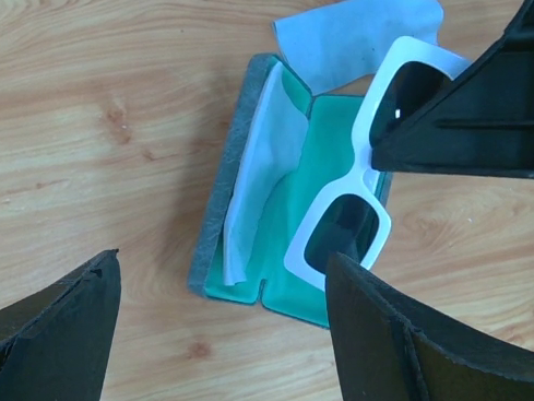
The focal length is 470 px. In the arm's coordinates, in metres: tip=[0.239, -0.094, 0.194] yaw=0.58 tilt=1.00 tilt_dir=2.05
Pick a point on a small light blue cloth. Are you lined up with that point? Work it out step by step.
Small light blue cloth: pixel (337, 37)
Where the gripper would land if lowered straight down: (177, 256)
Gap right in the image ≈ 0.116 m
Gap up in the image ≈ 0.167 m
Image right, in the arm's axes = (cos(yaw), sin(yaw)) = (cos(0.58), sin(0.58)) = (0.836, 0.548)
Image up, in the arm's axes = (-sin(yaw), cos(yaw)) = (-0.548, 0.836)
Move = gap right × image right + gap up × image up = 0.116 × (0.836, 0.548) + 0.167 × (-0.548, 0.836) = (0.005, 0.203) m
New position = tip + move = (0.239, -0.094) + (0.005, 0.203) = (0.244, 0.109) m
Length of the move = √(0.005² + 0.203²) = 0.203 m
Lined up (within 0.02 m)? 0.203 ≥ 0.02, so no
